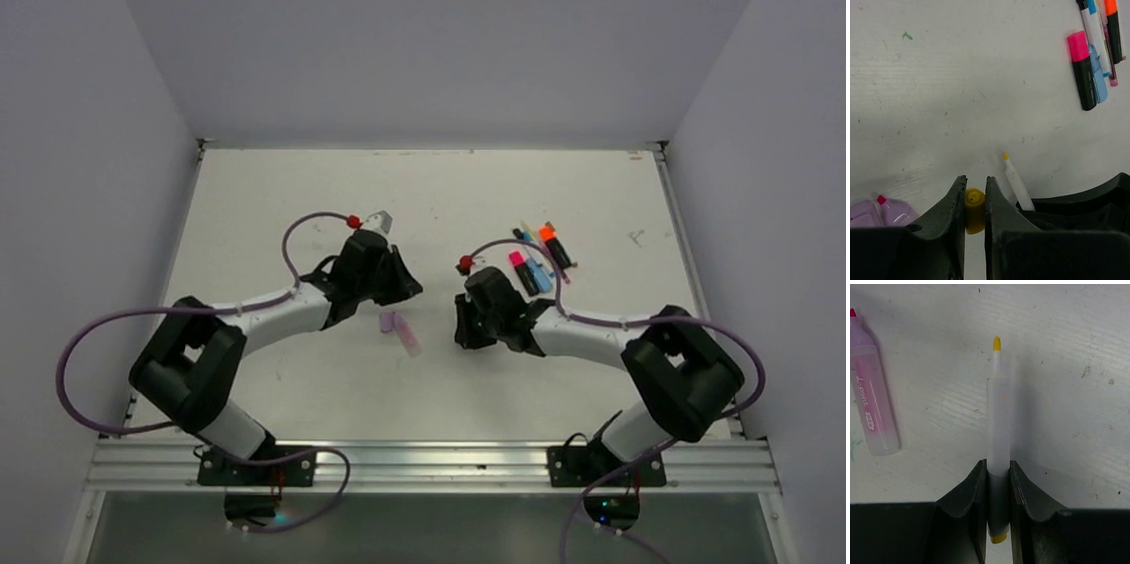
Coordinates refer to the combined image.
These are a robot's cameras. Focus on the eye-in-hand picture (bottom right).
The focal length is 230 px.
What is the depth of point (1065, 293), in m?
0.125
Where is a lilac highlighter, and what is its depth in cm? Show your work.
Location: (870, 409)
Edge pixels: (850, 310), (886, 454)
Apparent span = √((886 - 850)² + (454 - 310)²) = 148 px
Actual span ≈ 10.1 cm
Depth = focal length × actual span / apparent span = 230 × 10.1 / 148 = 15.7 cm
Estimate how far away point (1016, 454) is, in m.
0.153
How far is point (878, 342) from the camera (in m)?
0.161
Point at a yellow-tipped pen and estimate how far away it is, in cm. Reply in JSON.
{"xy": [998, 412], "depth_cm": 11.9}
